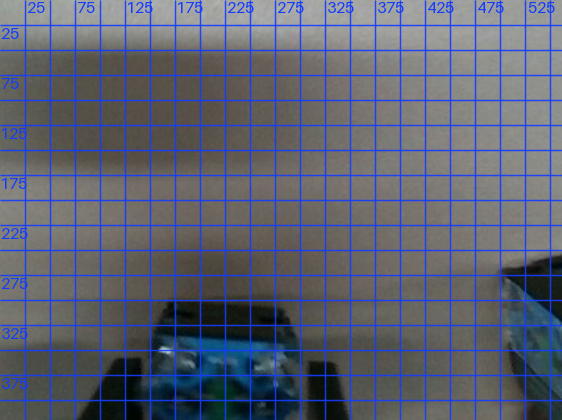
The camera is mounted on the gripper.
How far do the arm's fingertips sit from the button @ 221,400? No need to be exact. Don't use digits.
twenty-eight millimetres

